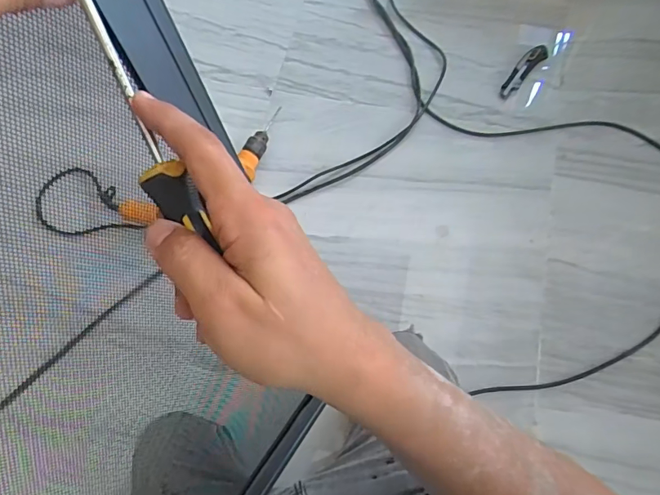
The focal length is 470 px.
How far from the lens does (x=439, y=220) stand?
0.892 metres

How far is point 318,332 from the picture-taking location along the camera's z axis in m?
0.202

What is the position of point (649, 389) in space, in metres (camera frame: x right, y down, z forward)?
(0.539, 0.239, 0.792)

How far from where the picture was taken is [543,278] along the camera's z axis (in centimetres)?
83.7

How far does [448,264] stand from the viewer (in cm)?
87.0

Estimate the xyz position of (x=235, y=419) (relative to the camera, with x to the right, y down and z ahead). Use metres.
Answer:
(-0.172, 0.314, 0.857)

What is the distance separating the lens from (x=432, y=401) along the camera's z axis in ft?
0.725

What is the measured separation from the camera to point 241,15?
1114 millimetres

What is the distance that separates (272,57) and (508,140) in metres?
0.555

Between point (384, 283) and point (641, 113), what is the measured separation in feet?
2.252

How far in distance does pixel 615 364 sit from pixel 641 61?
769mm

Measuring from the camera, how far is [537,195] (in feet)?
3.011

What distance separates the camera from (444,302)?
846 millimetres

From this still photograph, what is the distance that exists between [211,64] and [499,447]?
1.018 m

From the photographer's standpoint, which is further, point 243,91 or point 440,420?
point 243,91

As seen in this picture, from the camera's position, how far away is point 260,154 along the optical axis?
0.947 meters

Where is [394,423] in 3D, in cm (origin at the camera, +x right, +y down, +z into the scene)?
(2.9, 7.9, 21.2)

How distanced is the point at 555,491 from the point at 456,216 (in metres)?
0.695

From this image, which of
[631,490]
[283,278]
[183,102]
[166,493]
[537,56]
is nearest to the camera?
[283,278]

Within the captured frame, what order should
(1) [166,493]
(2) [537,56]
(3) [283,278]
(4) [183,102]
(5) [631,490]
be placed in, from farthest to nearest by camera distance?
(2) [537,56]
(5) [631,490]
(1) [166,493]
(4) [183,102]
(3) [283,278]

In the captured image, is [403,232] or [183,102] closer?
[183,102]

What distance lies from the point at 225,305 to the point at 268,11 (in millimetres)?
1107

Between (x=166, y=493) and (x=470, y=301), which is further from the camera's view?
(x=470, y=301)
